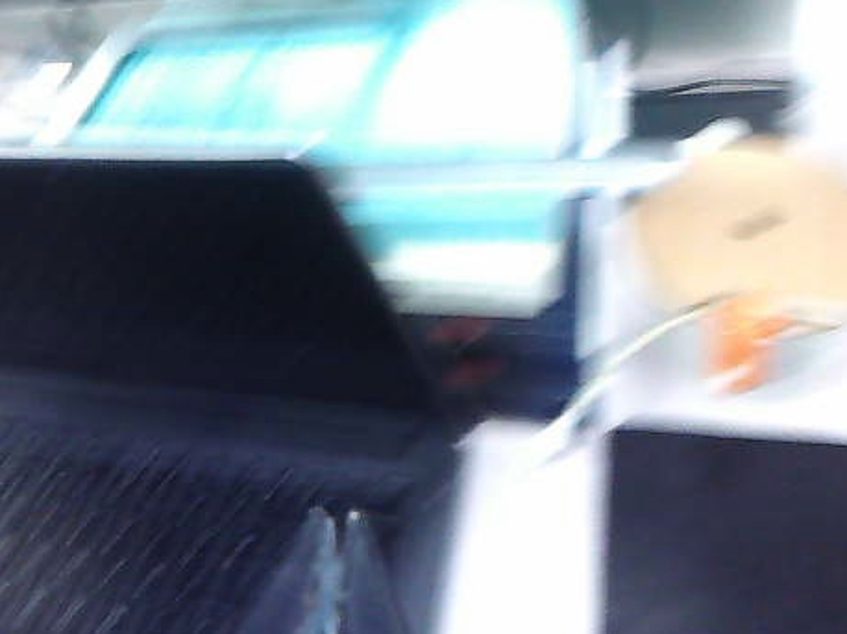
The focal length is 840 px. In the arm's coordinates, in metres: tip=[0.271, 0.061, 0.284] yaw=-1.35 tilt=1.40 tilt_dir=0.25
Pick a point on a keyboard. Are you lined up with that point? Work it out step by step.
Keyboard: pixel (82, 536)
Where the gripper would land, going straight down: below the image
Error right in the image ≈ -0.188 m
Error up in the image ≈ 0.127 m
Image right, in the arm's axes = (cos(yaw), sin(yaw)) = (cos(-1.35), sin(-1.35)) = (0.219, -0.976)
Image up, in the arm's axes = (-sin(yaw), cos(yaw)) = (0.976, 0.219)
Move = error right · image right + error up · image up = -0.188 · (0.219, -0.976) + 0.127 · (0.976, 0.219) = (0.083, 0.211) m
Target = tip + move = (0.271, 0.061) + (0.083, 0.211) = (0.354, 0.272) m
Distance to move = √(0.083² + 0.211²) = 0.227 m
Lined up (within 0.02 m)? 0.227 ≥ 0.02, so no
